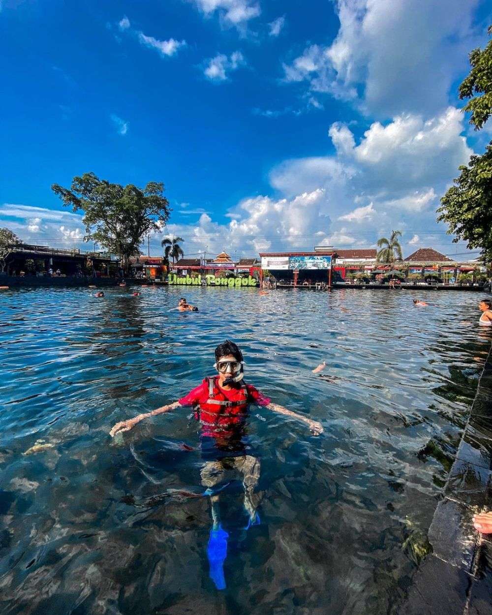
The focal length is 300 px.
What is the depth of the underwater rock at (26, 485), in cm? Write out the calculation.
Edges: (10, 481), (36, 488)
Real span ≈ 27.5 cm
Apparent span = √((36 - 10)² + (488 - 481)²) = 27 px
Distance from the camera = focal length × real span / apparent span = 300 × 27.5 / 27 = 305.6 cm
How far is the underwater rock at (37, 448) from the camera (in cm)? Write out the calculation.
Edges: (23, 453), (54, 444)
Real span ≈ 40.0 cm
Apparent span = √((54 - 23)² + (453 - 444)²) = 32 px
Distance from the camera = focal length × real span / apparent span = 300 × 40.0 / 32 = 375.0 cm
